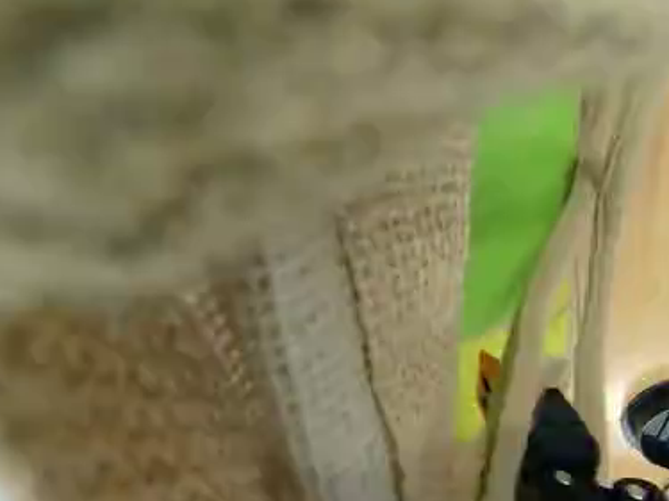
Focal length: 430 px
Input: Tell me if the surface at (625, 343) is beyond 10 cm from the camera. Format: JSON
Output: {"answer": true}
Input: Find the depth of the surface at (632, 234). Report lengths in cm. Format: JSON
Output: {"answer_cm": 27.4}
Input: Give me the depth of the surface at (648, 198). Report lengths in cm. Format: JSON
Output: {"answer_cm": 26.4}
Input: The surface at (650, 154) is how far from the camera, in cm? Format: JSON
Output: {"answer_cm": 25.4}
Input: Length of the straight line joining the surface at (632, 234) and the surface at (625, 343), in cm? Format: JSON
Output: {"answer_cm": 9.2}
